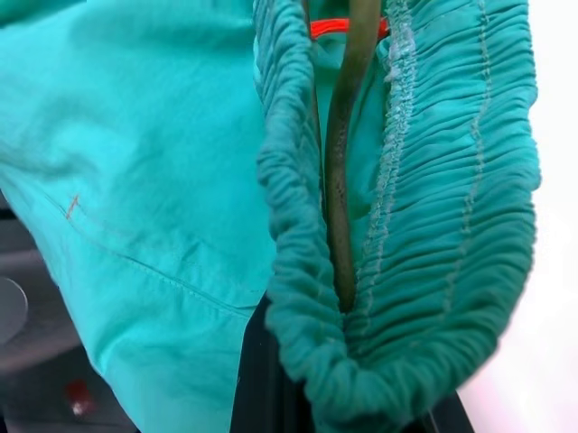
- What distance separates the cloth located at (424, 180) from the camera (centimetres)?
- 8.1 centimetres
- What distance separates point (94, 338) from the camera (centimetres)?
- 11.7 centimetres
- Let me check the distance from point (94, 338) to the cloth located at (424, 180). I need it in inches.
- 4.4 inches
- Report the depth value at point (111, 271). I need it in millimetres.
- 116 millimetres
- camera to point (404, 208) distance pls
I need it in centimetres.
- 8.1 centimetres
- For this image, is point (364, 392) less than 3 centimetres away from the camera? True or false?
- false
